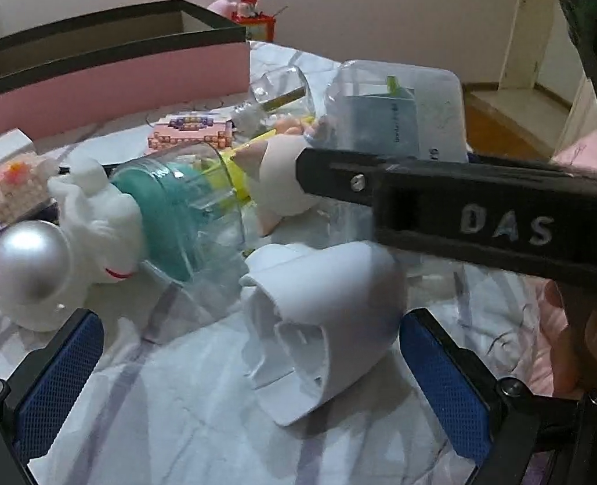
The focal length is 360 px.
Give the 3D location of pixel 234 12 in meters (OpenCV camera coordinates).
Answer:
(-0.228, -0.895, 1.171)

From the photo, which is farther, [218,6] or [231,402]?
[218,6]

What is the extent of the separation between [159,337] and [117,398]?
0.099ft

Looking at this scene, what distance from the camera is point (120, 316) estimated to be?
13.3 centimetres

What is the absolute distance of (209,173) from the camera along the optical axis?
0.466ft

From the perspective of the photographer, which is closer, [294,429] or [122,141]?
[294,429]

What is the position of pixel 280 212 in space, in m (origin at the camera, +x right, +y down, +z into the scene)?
(-0.009, -0.015, 0.171)

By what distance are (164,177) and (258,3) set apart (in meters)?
1.543

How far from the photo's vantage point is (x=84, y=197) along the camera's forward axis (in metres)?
0.122

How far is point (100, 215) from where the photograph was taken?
0.400ft

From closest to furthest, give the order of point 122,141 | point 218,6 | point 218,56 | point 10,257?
1. point 10,257
2. point 122,141
3. point 218,56
4. point 218,6

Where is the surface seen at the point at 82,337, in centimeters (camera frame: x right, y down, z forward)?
(-6.2, 2.9, 8.8)

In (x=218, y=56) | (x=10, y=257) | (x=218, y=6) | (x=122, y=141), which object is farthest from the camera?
(x=218, y=6)

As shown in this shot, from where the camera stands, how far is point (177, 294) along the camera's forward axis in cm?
14.5

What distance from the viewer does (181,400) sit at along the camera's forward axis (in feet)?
0.372

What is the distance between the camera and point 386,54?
71.99 inches

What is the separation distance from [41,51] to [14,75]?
225 millimetres

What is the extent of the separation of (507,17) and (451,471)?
3190mm

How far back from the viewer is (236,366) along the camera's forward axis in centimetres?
12.6

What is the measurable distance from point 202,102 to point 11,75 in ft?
0.536

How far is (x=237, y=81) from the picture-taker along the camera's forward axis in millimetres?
286

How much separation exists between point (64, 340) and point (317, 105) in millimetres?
260

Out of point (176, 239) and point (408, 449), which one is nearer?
point (408, 449)
